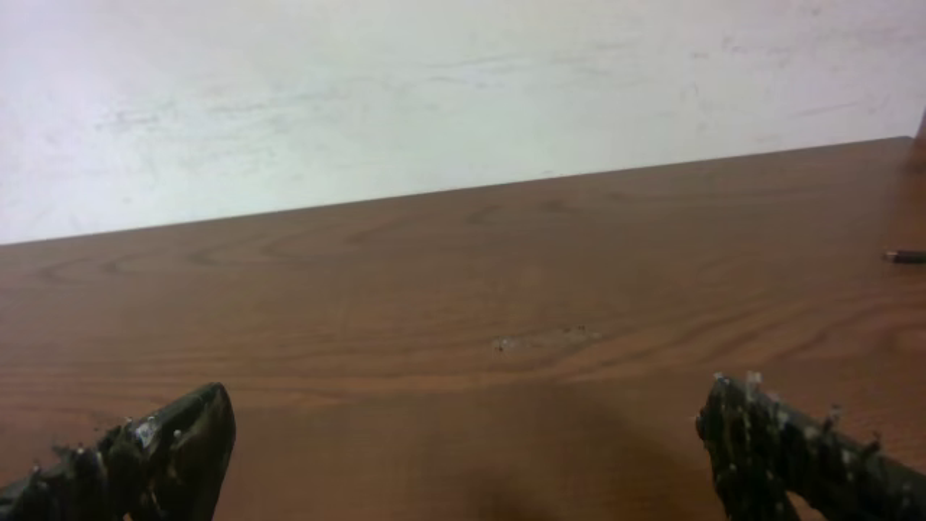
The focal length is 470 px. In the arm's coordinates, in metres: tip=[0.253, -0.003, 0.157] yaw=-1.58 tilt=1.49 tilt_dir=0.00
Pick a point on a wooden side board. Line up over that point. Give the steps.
Wooden side board: at (465, 342)
Going straight down, the gripper lands: below the image
Gap right in the image: about -0.021 m
Gap up in the image: about 0.216 m
Image right, in the arm's axes = (cos(yaw), sin(yaw)) = (cos(-1.58), sin(-1.58)) = (-0.009, -1.000)
Image up, in the arm's axes = (-sin(yaw), cos(yaw)) = (1.000, -0.009)
Move = gap right * image right + gap up * image up = -0.021 * (-0.009, -1.000) + 0.216 * (1.000, -0.009) = (0.216, 0.019) m
Goal = tip + move = (0.253, -0.003) + (0.216, 0.019) = (0.469, 0.016) m
Length of the move = sqrt(0.216^2 + 0.019^2) = 0.217 m
Lined up to begin with (within 0.02 m)? 0.217 >= 0.02, so no
